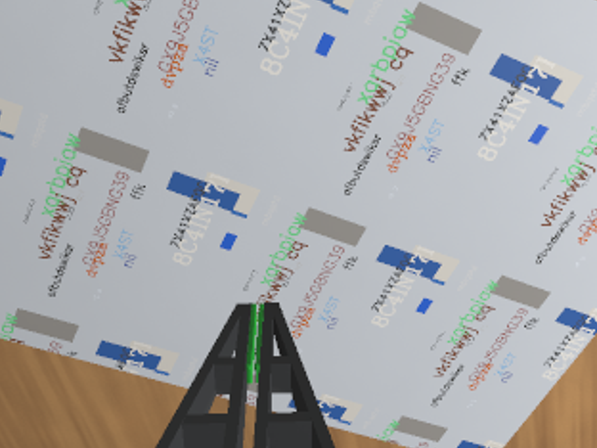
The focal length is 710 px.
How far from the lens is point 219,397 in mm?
313

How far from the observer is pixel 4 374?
0.300 metres

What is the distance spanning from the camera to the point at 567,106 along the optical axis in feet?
0.793

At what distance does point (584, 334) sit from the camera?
0.996ft

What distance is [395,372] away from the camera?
310 mm

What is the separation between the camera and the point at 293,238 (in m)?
0.268

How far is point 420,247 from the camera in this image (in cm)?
27.4
